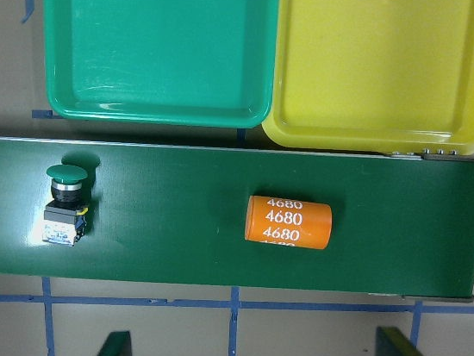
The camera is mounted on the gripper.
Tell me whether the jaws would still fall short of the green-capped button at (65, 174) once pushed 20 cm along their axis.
Yes.
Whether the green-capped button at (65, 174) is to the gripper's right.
No.
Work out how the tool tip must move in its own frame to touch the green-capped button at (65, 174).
Left by 17.1 cm, up by 5.0 cm, forward by 25.4 cm.
